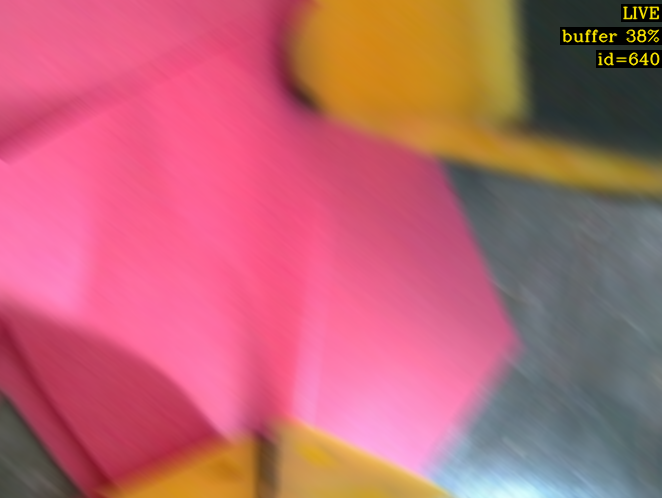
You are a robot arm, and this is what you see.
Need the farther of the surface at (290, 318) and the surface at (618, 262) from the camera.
The surface at (618, 262).
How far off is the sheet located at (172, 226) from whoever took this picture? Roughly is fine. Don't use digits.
Eight centimetres.
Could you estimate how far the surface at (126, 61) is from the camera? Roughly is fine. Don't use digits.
Eight centimetres.
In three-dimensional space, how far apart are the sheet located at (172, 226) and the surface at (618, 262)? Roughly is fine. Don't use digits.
Fifteen centimetres.
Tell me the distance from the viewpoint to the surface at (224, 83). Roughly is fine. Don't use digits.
Nine centimetres.
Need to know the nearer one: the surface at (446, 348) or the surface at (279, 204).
The surface at (279, 204).
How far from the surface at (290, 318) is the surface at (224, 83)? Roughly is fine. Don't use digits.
Four centimetres.
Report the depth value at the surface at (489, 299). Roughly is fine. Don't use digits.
Fourteen centimetres.
